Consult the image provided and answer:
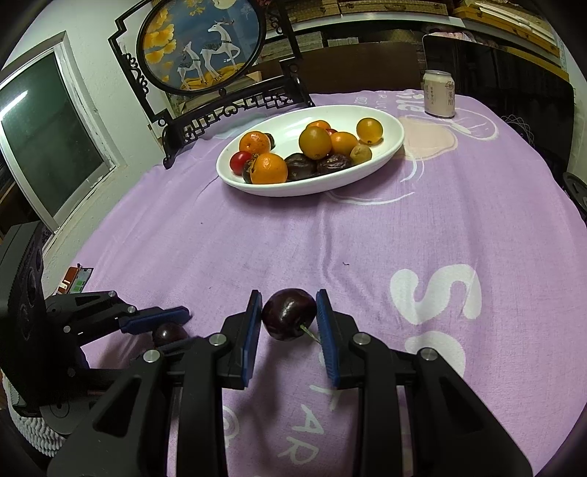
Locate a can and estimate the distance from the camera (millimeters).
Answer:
[437, 93], 277 millimeters

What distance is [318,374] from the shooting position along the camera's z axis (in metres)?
0.121

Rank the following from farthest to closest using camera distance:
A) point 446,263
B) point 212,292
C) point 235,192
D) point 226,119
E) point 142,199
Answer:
point 226,119, point 142,199, point 235,192, point 212,292, point 446,263

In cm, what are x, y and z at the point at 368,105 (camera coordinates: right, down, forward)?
(16.9, -29.3, 40.9)

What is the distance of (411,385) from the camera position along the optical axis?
62 mm

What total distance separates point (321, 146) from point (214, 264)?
161 millimetres

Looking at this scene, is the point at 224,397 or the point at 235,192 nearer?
the point at 224,397

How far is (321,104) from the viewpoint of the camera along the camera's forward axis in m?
0.465

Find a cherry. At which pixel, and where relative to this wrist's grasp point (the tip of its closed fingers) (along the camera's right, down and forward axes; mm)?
(288, 313), offset (-2, 1, -20)

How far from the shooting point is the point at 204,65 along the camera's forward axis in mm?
376

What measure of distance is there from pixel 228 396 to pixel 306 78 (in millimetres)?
1250

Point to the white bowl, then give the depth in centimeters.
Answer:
(382, 161), 19.8 centimeters

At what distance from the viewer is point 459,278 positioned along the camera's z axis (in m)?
0.126

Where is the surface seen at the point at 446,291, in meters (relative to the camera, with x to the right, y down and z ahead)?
(0.107, 0.035, 0.125)

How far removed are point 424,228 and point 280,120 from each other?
1.024ft

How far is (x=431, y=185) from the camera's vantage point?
0.197 meters

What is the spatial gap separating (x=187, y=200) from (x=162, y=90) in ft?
1.150

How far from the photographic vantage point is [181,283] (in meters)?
0.203

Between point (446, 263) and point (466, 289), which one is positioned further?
point (446, 263)

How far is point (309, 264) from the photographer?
0.587 ft
